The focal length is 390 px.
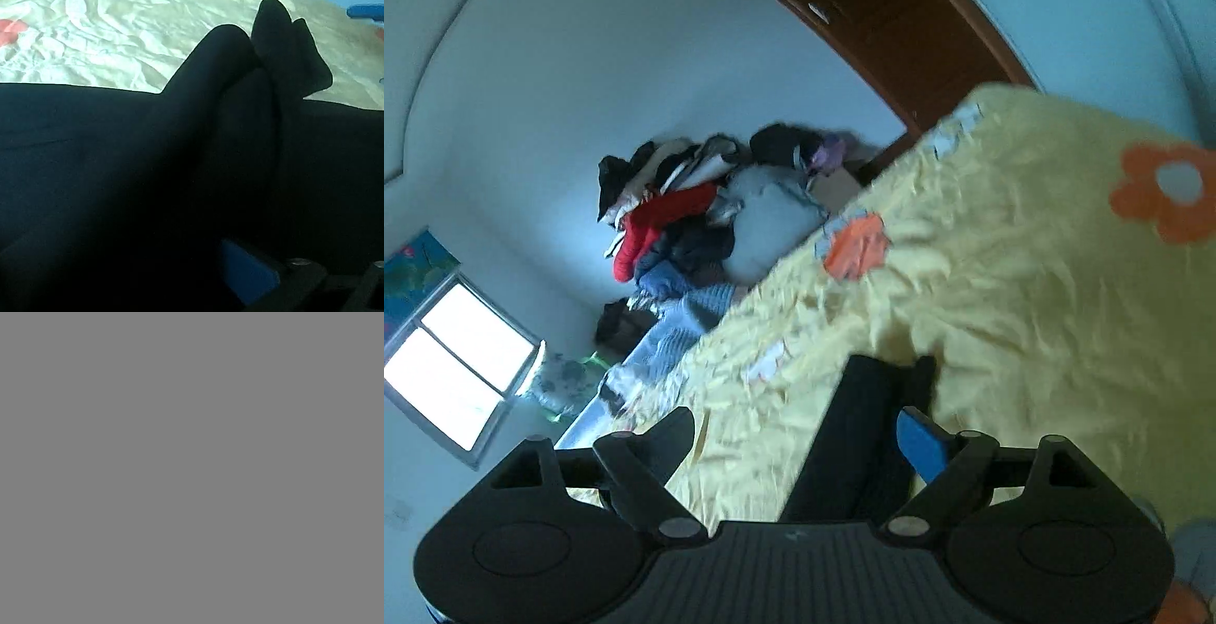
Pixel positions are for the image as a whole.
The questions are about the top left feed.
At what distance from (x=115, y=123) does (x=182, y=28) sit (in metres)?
0.22

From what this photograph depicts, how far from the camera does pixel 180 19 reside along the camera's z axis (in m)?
0.40

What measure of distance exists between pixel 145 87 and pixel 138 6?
191 mm

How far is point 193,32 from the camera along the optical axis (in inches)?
14.61

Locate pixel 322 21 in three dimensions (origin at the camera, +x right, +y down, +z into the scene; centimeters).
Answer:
(19.8, -19.1, 52.0)

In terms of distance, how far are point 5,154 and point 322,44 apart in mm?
397

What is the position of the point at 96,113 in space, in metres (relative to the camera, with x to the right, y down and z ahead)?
(-0.049, -0.022, 0.192)

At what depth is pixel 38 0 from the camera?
372 millimetres

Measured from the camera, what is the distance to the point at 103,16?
1.188 ft

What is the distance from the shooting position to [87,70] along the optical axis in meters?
0.27

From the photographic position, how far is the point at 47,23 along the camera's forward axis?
1.066 feet

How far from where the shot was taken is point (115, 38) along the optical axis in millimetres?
322

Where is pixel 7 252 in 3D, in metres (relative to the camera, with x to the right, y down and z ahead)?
(-0.062, 0.034, 0.120)

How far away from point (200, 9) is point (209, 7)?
0.066ft

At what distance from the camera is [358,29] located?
53.4cm

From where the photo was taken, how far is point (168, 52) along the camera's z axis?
321mm
